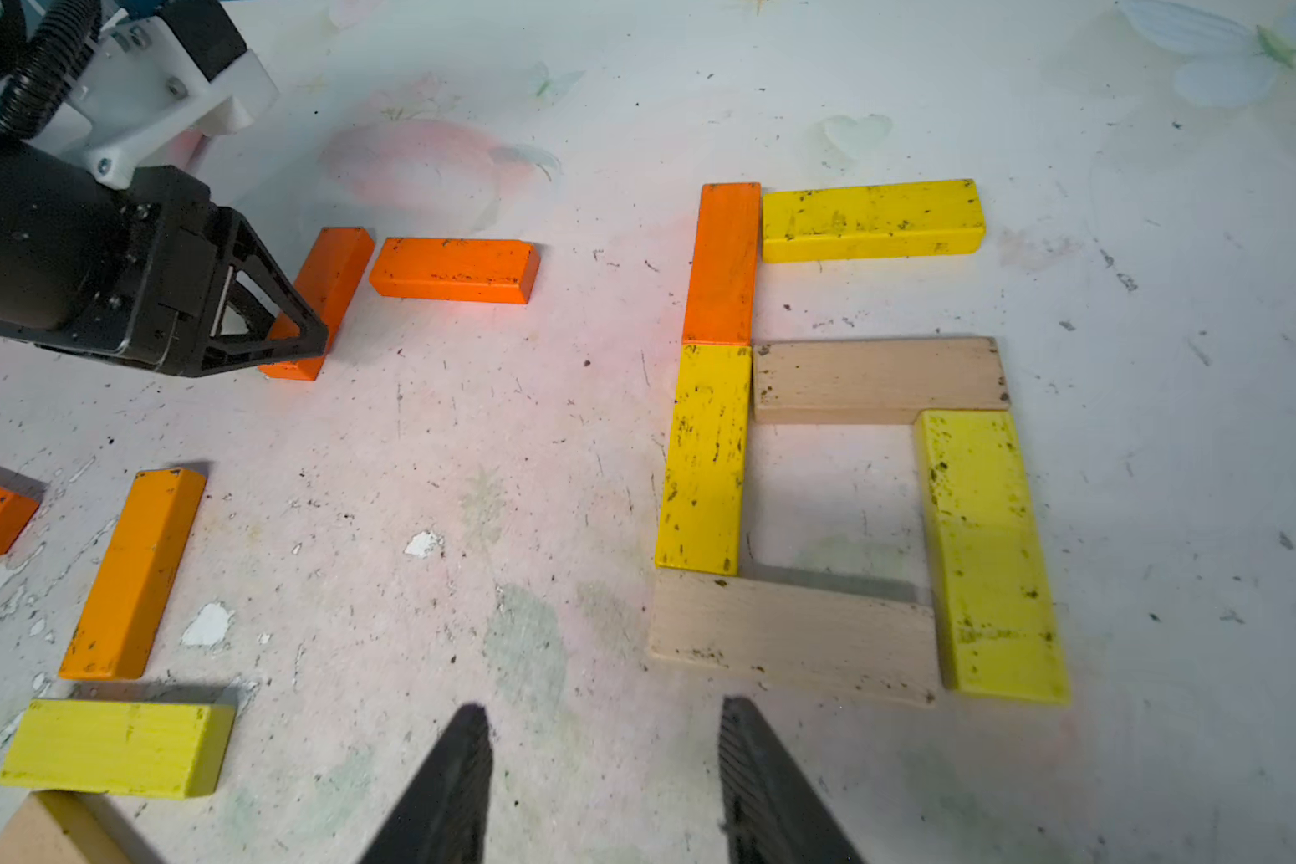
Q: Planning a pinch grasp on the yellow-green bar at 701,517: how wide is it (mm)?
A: 29 mm
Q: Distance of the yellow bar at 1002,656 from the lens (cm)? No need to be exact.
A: 17 cm
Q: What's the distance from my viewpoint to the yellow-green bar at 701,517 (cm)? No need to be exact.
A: 21 cm
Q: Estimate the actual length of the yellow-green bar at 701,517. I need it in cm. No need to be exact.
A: 9 cm
